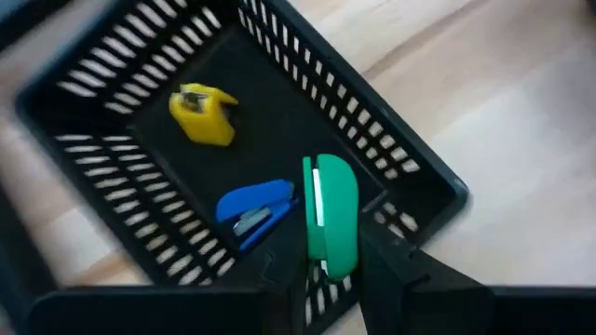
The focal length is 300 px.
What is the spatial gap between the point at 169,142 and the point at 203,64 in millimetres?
49

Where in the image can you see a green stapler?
[331,219]

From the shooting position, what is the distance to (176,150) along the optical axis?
0.566 feet

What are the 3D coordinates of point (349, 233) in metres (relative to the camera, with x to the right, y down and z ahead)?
(0.014, 0.019, 0.089)

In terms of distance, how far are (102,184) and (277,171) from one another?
0.083 m

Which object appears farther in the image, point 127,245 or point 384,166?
point 384,166

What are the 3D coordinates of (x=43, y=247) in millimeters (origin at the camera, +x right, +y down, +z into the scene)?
(-159, 47, 184)

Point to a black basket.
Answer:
[111, 102]

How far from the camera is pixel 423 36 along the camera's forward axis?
6.37 inches

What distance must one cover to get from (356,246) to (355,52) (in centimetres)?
11.7

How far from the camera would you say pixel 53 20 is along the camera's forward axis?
0.609ft

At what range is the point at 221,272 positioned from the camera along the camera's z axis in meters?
0.151

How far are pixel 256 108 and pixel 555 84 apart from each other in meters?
0.157

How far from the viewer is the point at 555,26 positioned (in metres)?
0.155

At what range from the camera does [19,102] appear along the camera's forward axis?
128mm

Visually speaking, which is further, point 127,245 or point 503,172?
point 503,172

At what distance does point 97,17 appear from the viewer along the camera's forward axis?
12.7cm

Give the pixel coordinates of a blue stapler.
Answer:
[253, 209]

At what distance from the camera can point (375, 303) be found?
7.5 centimetres

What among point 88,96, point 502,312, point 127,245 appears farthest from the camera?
point 88,96
